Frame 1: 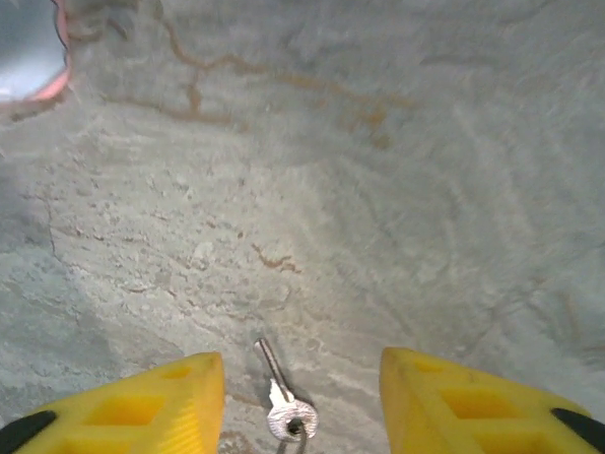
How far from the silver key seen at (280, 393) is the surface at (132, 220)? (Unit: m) 0.071 metres
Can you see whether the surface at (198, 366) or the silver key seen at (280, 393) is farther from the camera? the silver key seen at (280, 393)
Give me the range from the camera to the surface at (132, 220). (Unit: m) 0.123 metres
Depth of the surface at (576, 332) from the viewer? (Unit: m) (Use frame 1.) 0.103 metres
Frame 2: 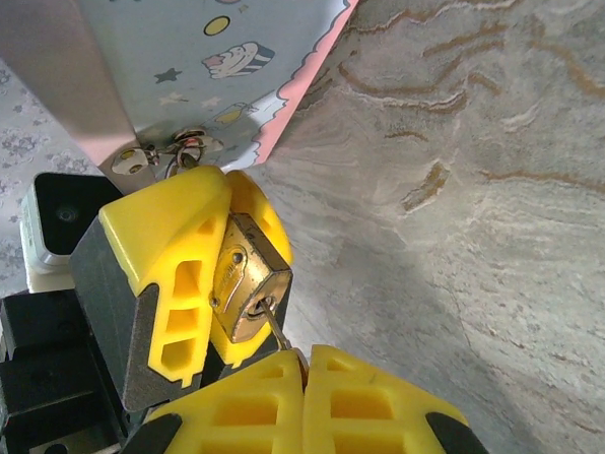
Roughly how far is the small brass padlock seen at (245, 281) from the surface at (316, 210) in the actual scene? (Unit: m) 0.082 metres
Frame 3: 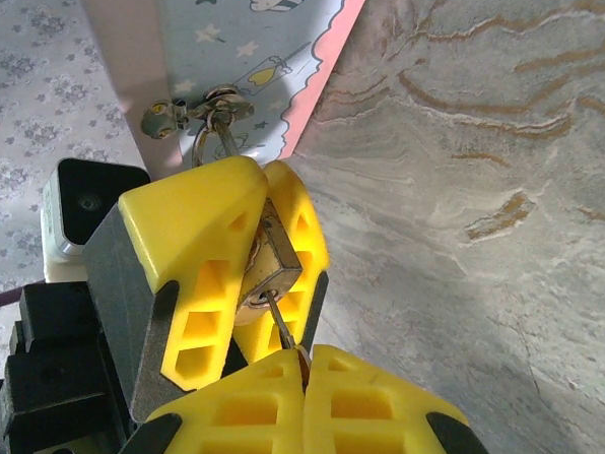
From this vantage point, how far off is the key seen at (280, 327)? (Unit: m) 0.107 metres
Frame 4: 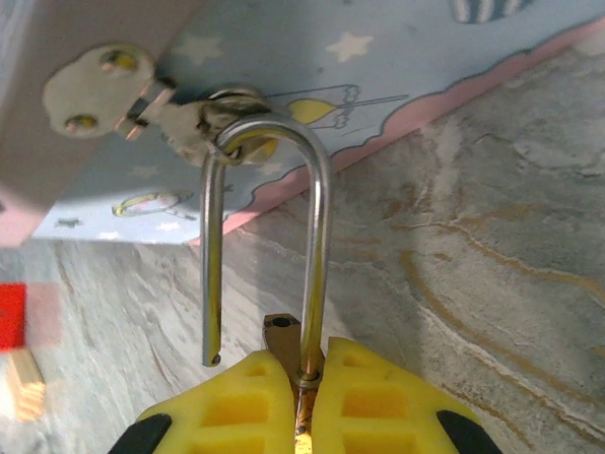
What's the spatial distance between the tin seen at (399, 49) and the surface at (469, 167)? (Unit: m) 0.032 metres
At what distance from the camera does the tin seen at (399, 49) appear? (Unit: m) 0.064 metres
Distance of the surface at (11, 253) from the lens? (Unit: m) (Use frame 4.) 0.439 metres
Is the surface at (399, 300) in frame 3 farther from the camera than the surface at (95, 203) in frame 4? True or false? true
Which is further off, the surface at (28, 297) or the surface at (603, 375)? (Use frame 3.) the surface at (28, 297)
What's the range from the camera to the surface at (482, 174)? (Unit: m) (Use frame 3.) 0.098 metres
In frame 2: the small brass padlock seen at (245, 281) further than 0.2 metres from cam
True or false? false
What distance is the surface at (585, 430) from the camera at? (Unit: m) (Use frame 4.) 0.066 metres
